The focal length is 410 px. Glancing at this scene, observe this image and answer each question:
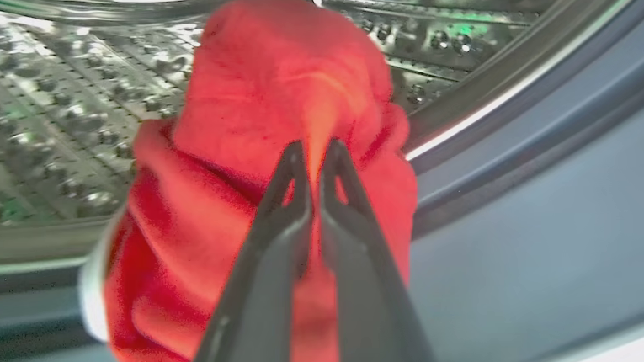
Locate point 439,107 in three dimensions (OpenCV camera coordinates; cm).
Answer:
(5.9, -3.7, 21.0)

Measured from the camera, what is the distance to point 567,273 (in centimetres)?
14.7

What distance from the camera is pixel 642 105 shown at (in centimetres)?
14.0

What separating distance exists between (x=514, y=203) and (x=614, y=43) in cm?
7.2

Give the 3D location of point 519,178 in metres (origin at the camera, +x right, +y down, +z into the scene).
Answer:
(0.079, -0.001, 0.168)

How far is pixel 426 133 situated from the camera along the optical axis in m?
0.204

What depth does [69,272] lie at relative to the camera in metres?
0.164

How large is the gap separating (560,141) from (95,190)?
0.669 feet

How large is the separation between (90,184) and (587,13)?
23.2cm

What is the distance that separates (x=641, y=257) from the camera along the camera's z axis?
0.134 metres

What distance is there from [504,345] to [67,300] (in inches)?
6.22

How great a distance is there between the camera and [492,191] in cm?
17.2

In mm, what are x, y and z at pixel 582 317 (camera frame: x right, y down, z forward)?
(85, 44, 140)

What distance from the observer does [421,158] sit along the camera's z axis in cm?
19.9

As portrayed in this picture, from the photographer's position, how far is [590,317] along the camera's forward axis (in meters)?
0.141

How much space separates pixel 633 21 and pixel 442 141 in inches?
3.45

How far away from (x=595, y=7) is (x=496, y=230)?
0.099 meters

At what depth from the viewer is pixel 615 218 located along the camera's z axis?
143mm
